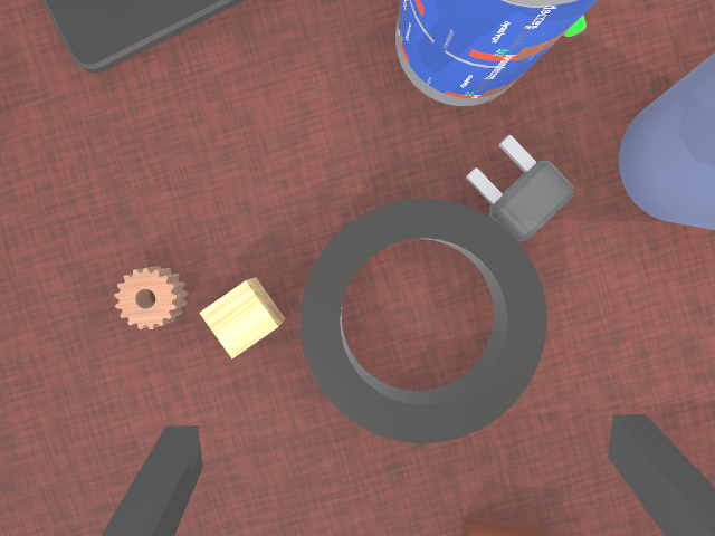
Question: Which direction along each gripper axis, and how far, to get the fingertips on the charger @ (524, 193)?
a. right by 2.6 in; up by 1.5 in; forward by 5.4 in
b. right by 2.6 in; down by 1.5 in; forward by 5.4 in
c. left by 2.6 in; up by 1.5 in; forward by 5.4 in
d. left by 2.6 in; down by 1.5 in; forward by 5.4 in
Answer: a. right by 2.6 in; up by 1.5 in; forward by 5.4 in

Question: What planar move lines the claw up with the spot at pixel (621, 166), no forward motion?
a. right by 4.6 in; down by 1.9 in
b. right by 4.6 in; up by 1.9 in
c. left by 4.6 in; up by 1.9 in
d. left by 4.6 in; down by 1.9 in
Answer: b. right by 4.6 in; up by 1.9 in

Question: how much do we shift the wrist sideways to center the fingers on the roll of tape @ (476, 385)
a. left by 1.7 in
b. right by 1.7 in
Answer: b. right by 1.7 in

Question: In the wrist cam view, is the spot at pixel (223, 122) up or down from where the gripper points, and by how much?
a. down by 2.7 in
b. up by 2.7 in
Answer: b. up by 2.7 in

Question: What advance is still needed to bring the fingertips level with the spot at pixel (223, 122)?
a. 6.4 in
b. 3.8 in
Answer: a. 6.4 in

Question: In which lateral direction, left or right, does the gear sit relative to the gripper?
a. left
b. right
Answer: a. left

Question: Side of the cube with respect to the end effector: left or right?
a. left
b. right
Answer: a. left

